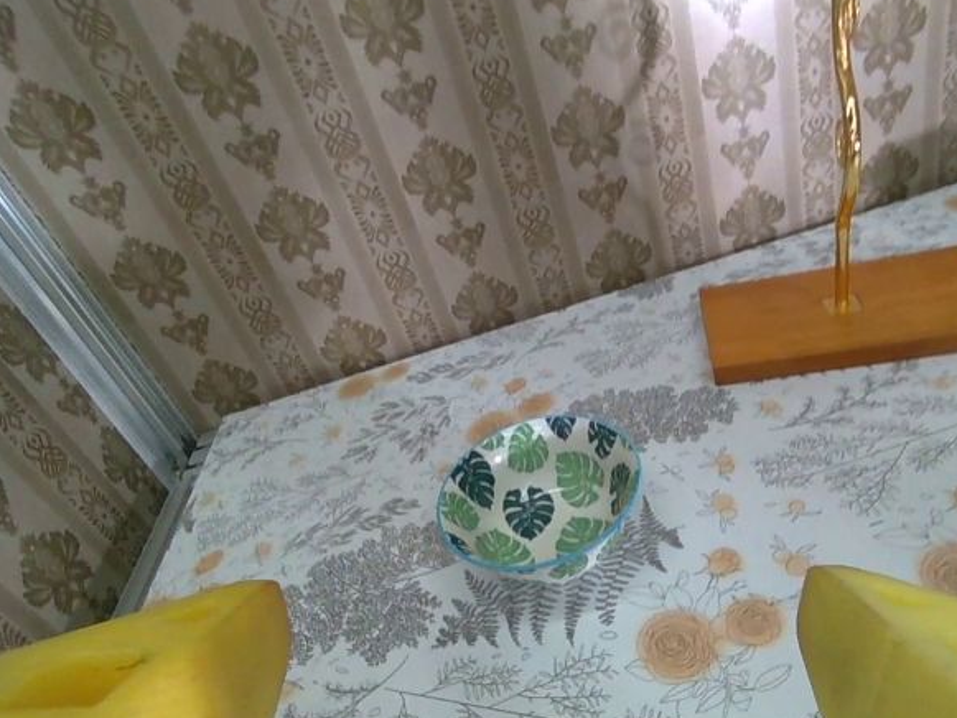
Query: How far must the jaws travel forward to reach the level of the small green-and-white leaf-patterned bowl at column 536, row 499?
Result: 28 centimeters
